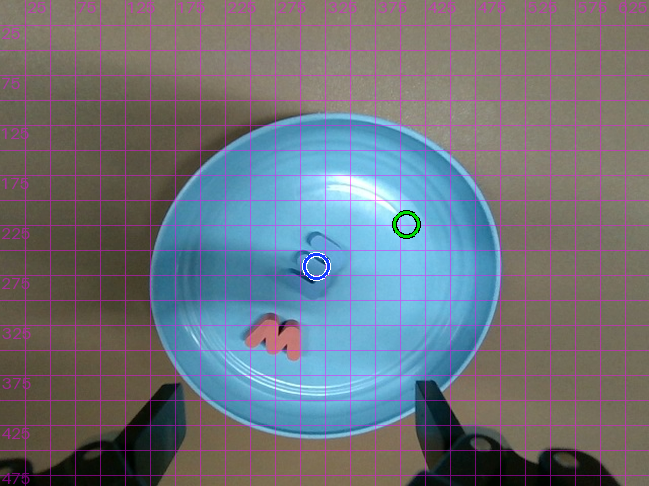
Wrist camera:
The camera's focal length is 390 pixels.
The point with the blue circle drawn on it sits 80mm from the gripper's fingertips.
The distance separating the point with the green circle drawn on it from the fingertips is 116mm.
